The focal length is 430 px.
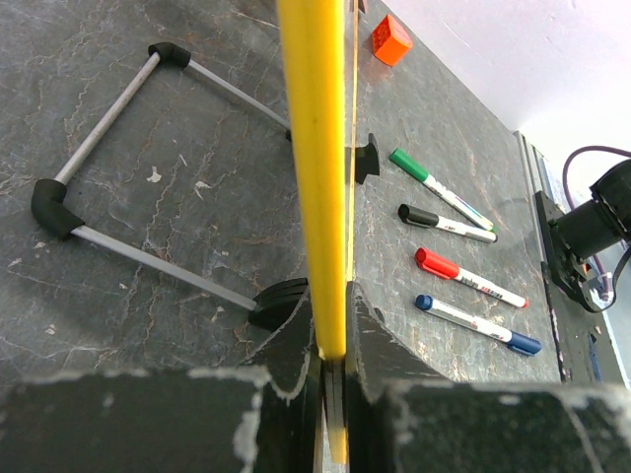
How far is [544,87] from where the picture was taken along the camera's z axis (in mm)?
718

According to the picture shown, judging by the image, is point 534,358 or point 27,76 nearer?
point 27,76

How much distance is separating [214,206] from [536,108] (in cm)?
71.7

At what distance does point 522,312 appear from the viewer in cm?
38.4

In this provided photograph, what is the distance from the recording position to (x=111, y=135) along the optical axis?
216 mm

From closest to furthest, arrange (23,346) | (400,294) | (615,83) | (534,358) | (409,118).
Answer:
1. (23,346)
2. (400,294)
3. (534,358)
4. (409,118)
5. (615,83)

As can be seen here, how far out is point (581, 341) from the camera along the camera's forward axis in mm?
428

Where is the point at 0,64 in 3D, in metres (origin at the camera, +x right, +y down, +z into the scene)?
(-0.142, -0.078, 0.201)

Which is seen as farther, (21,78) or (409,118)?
(409,118)

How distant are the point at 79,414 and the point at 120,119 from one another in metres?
0.222

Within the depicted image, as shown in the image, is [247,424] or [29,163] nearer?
[247,424]

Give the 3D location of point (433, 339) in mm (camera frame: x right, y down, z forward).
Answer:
(79, 69, 282)

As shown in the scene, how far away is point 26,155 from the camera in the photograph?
185mm

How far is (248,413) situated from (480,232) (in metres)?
0.399

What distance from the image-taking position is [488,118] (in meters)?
0.691

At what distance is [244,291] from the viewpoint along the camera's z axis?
0.702 ft

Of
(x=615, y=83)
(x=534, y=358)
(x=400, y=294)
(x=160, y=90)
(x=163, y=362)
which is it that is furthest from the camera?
(x=615, y=83)

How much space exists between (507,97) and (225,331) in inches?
28.83

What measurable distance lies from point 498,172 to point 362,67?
9.50 inches

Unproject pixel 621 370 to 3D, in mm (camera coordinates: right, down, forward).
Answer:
(340, 149, 450)

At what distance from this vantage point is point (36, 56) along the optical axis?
0.215m

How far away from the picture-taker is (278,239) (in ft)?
0.808

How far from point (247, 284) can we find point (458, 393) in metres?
0.191
